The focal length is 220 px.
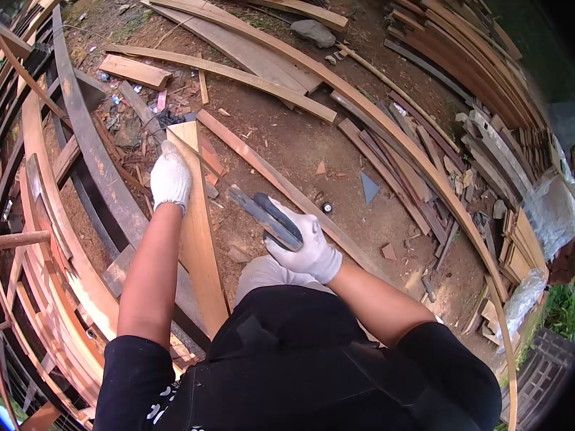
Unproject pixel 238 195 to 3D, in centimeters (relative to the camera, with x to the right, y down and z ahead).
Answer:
(-7.3, -3.1, 32.6)

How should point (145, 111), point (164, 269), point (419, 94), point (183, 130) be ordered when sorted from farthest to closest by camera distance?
1. point (419, 94)
2. point (145, 111)
3. point (183, 130)
4. point (164, 269)

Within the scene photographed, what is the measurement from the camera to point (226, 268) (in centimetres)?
131.1

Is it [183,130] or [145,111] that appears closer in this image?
[183,130]

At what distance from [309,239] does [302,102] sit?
3.661 ft

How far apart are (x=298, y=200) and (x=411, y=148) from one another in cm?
82.4

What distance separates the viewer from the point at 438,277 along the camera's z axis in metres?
1.424

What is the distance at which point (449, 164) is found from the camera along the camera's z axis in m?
1.391

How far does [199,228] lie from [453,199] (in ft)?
5.304

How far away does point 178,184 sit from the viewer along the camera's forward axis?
36.4 cm

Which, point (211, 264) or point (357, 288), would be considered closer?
point (357, 288)

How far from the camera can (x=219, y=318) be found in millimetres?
472

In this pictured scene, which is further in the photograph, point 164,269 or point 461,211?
point 461,211

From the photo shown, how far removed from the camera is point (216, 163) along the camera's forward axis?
4.108ft

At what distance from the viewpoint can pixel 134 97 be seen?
1175 mm

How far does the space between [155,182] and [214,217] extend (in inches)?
36.46

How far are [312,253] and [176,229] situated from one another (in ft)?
0.755

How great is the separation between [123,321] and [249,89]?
145.8 centimetres

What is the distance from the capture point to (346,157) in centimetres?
131.2

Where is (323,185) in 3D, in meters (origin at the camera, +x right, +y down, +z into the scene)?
(0.218, -0.178, 1.325)

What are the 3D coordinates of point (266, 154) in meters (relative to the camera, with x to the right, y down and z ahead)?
(-0.124, -0.364, 1.283)

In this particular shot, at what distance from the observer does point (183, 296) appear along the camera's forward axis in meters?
0.547

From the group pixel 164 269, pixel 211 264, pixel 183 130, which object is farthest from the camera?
pixel 211 264
